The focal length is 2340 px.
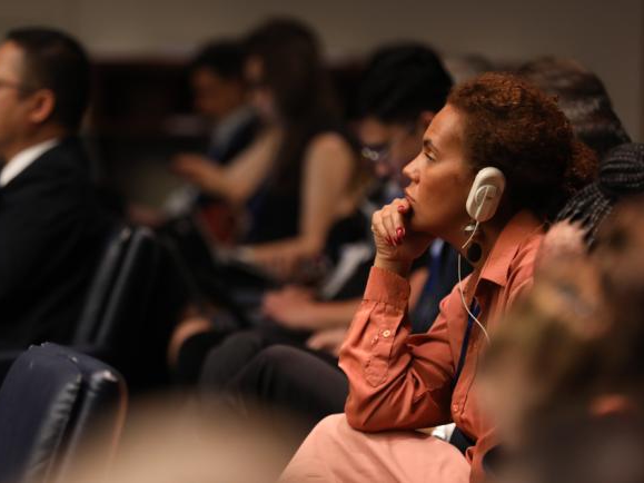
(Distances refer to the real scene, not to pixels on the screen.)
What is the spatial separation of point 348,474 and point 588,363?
1.54 m

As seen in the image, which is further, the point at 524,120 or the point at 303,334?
the point at 303,334

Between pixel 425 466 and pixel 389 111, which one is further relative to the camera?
pixel 389 111

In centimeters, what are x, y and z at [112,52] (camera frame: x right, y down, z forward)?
(-129, -116, 1444)

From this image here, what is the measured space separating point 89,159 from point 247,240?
9.53 feet

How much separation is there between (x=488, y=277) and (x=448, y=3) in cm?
1138

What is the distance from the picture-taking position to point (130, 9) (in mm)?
14418

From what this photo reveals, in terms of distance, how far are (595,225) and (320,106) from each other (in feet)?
18.3

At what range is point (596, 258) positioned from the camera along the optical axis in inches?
75.8

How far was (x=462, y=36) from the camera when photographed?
14566mm

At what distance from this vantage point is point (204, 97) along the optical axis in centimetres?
1147

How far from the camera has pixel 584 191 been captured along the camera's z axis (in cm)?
343

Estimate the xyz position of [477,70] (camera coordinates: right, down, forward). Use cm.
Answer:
(37, -41, 558)

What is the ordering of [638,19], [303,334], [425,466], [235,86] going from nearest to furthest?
[425,466]
[303,334]
[235,86]
[638,19]

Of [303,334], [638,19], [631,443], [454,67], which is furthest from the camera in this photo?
[638,19]

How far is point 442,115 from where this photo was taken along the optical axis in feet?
11.6

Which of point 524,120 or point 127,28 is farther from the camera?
point 127,28

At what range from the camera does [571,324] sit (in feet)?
5.86

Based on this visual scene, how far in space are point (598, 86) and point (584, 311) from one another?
275 centimetres

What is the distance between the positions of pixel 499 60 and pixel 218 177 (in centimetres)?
433

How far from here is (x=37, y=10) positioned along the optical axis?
14.6 meters

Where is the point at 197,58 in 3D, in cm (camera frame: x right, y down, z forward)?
(-61, -90, 1147)

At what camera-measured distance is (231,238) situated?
34.1ft
